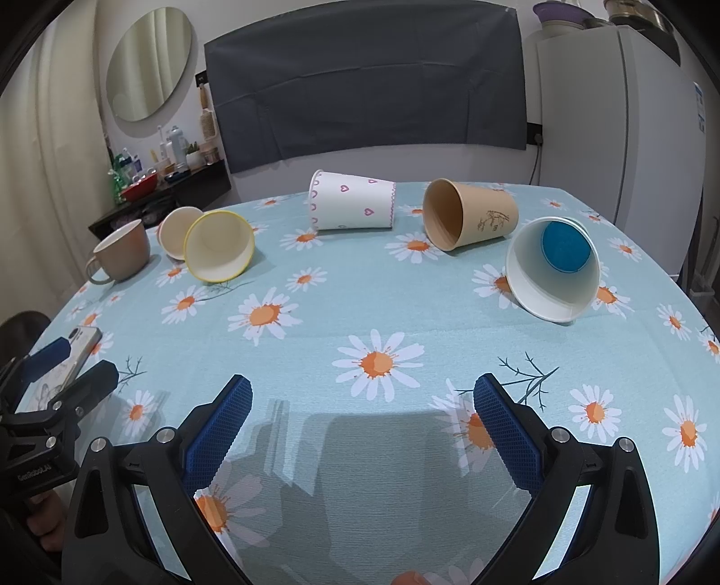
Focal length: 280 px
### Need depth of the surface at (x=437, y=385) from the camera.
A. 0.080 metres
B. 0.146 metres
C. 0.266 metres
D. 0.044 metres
B

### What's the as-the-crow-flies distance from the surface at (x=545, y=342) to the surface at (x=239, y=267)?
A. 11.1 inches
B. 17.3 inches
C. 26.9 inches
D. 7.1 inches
A

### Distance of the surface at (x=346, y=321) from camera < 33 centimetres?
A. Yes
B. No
A

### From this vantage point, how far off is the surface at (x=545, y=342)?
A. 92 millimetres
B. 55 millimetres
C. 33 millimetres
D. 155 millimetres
D

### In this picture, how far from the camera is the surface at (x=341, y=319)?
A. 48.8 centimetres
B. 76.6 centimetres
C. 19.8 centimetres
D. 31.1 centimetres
C

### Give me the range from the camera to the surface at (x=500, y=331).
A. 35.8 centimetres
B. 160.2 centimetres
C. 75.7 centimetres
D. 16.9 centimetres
D

